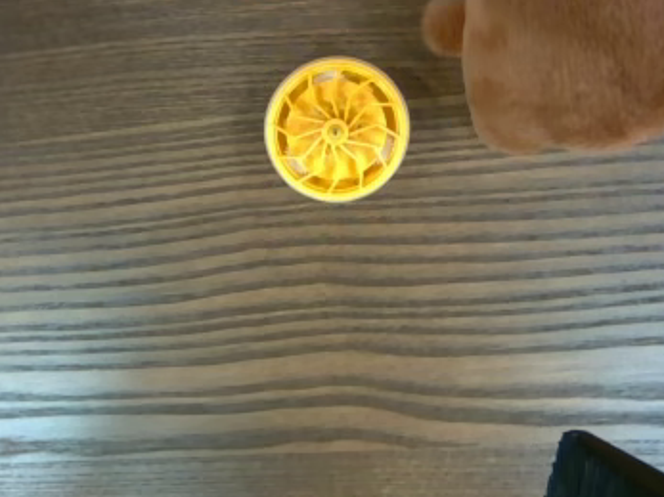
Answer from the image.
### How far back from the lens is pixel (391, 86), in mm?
217mm

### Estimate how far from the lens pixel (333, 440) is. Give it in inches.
11in

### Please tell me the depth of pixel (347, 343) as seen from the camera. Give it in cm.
26cm

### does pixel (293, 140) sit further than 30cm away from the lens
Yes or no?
no

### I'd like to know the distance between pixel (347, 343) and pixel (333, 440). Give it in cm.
5cm

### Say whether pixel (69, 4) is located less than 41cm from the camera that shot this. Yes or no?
yes

